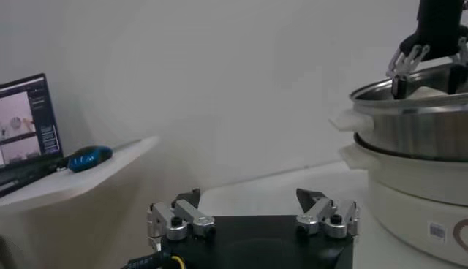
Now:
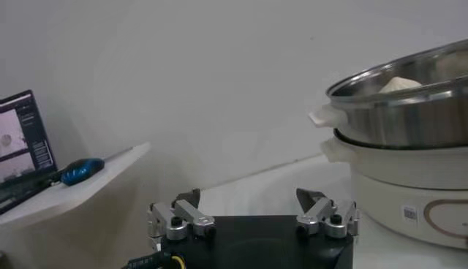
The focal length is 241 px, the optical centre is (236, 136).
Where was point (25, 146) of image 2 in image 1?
[33, 129]
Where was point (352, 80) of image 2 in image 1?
[378, 87]
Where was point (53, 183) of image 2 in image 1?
[58, 168]
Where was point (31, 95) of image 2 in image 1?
[43, 78]
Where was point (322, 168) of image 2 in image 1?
[333, 176]
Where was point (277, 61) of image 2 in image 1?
[295, 63]
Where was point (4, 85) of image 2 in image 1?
[18, 68]
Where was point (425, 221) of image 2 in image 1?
[455, 240]
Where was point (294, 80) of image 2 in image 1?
[311, 84]
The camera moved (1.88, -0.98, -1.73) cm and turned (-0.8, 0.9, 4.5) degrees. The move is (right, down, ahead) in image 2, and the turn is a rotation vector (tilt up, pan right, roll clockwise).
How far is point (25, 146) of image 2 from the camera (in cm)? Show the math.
Match in image 1: (33, 129)
Lens distortion: small
Corrected for the turn = (33, 129) rotated by (0.8, -0.9, -4.5) degrees = (26, 142)
Shift in y = 142 - 146 = -4 px, too small to triangulate
Depth ≈ 68.1 cm
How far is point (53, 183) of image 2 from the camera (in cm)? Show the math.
Match in image 1: (58, 168)
Lens distortion: small
Corrected for the turn = (58, 168) rotated by (0.8, -0.9, -4.5) degrees = (55, 179)
Shift in y = 179 - 183 = -4 px, too small to triangulate
Depth ≈ 53.8 cm
